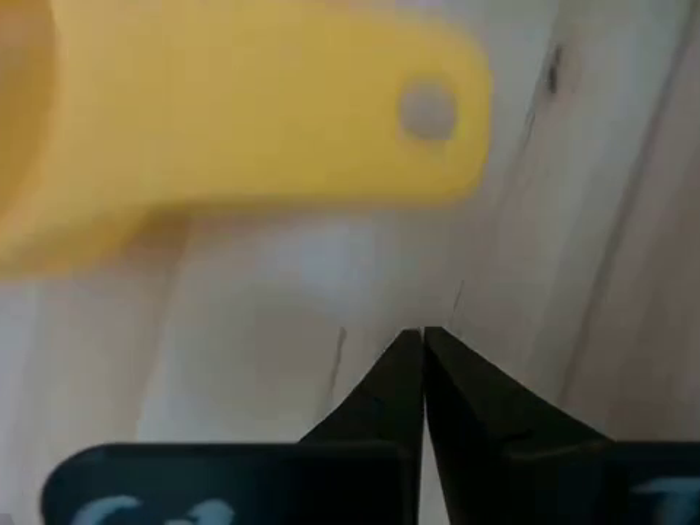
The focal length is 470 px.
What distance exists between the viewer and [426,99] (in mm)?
105

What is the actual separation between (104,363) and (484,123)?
4.38 inches

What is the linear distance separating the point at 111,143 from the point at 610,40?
0.374 ft

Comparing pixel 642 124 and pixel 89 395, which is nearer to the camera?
pixel 642 124

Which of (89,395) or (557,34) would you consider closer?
(557,34)

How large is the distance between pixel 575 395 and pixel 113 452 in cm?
9.9

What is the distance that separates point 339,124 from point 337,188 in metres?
0.014

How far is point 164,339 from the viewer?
0.396ft

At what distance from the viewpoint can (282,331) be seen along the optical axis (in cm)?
11.6

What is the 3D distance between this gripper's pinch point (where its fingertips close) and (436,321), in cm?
0.8

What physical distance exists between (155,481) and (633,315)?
10.2cm

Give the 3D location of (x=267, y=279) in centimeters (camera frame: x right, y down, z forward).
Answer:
(-2.0, 0.4, 11.6)

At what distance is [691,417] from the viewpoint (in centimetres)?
10.0

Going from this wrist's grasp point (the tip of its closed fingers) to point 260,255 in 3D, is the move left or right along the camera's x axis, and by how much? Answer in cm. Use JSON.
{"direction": "left", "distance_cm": 3.8}

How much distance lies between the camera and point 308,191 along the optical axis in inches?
4.22

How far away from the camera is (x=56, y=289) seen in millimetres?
125

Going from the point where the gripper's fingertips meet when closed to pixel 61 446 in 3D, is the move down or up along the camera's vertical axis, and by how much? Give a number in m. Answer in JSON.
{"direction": "down", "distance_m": 0.028}

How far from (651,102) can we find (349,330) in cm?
8.5

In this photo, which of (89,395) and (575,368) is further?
(89,395)

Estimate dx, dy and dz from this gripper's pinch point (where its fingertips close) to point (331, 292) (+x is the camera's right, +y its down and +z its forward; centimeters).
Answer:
(-2.0, -1.3, 0.4)

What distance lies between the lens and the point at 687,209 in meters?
0.099

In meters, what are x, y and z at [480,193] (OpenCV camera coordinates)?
(0.030, -0.016, 0.106)

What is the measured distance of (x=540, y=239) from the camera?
0.105 m

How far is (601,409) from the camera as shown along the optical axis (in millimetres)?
104

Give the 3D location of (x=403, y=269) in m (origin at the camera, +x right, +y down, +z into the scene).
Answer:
(0.013, 0.002, 0.110)
